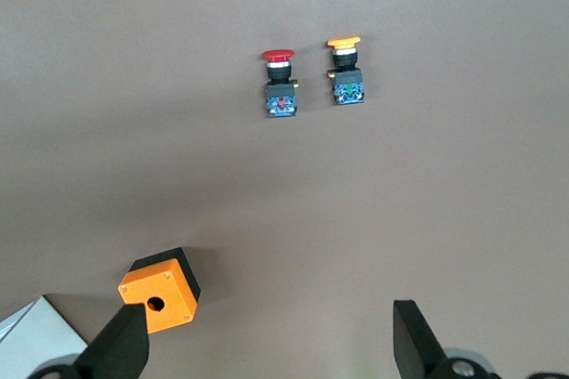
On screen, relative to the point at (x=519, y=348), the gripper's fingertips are higher.
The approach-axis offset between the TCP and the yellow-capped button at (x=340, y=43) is 34 cm.
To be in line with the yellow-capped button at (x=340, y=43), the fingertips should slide 6 cm right.
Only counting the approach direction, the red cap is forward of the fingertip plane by 33 cm.
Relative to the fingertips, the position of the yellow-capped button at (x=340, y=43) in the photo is higher.
